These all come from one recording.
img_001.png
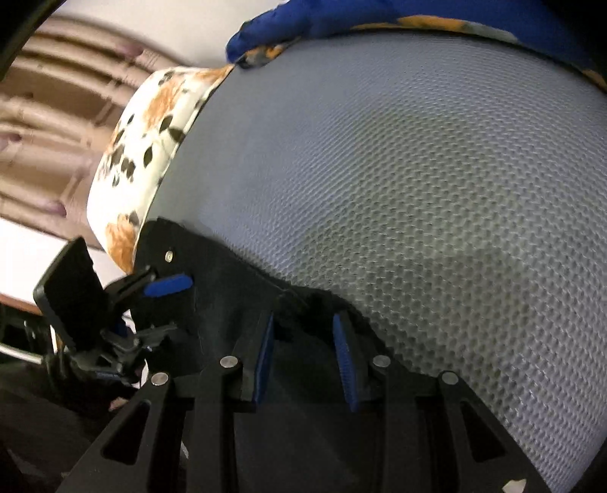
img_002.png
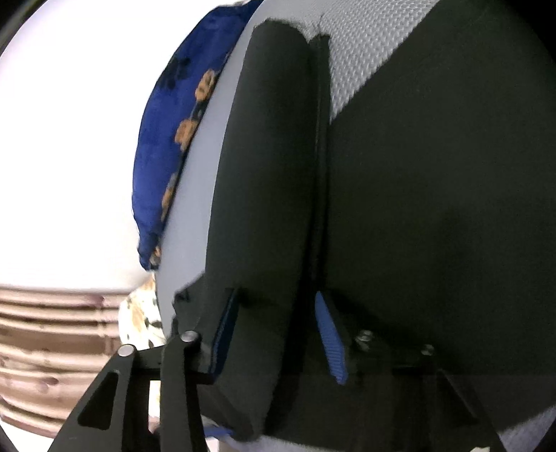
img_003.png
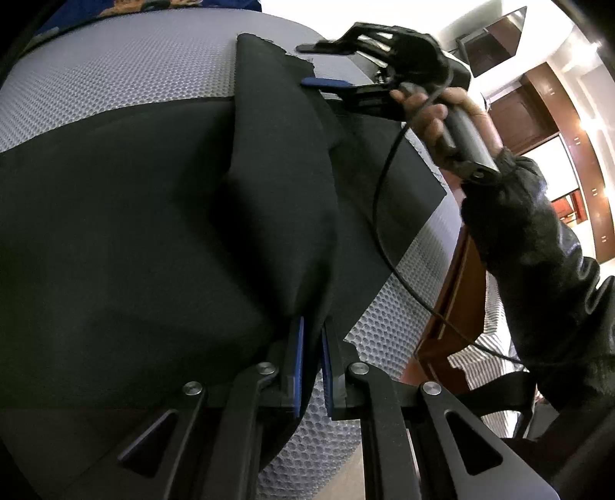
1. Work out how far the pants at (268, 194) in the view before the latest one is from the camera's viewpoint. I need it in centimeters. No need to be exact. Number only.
13
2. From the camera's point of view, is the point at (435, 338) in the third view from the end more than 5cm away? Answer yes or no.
yes
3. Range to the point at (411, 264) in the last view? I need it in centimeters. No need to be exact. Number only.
22
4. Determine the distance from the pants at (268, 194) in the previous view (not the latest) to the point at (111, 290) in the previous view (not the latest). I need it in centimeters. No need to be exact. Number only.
137
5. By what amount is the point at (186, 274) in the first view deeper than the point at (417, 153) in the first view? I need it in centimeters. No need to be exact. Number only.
11
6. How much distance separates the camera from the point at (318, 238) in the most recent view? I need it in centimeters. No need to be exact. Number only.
15
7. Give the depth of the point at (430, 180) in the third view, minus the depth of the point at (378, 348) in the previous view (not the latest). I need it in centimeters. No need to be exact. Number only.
27
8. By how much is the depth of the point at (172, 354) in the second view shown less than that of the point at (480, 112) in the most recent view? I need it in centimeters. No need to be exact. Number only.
9
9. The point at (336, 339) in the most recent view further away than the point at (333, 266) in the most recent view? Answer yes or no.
no
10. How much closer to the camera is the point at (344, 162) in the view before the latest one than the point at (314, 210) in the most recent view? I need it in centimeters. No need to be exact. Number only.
4
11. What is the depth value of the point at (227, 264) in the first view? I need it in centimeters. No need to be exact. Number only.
19
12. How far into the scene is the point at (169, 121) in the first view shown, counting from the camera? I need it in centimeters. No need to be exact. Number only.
44
